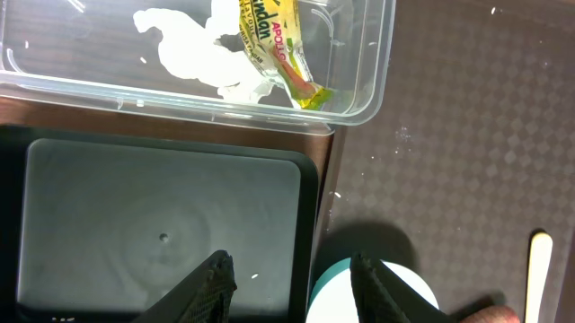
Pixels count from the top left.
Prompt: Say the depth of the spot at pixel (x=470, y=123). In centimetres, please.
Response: Approx. 30.1 cm

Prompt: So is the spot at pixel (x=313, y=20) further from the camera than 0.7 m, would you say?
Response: No

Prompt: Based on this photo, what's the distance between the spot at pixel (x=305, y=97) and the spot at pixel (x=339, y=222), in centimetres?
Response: Approx. 12.8 cm

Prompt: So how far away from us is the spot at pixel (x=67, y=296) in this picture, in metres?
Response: Approx. 0.266 m

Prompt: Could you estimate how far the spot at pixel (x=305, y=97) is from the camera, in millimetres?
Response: Approx. 245 mm

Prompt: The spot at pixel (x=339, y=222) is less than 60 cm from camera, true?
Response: Yes

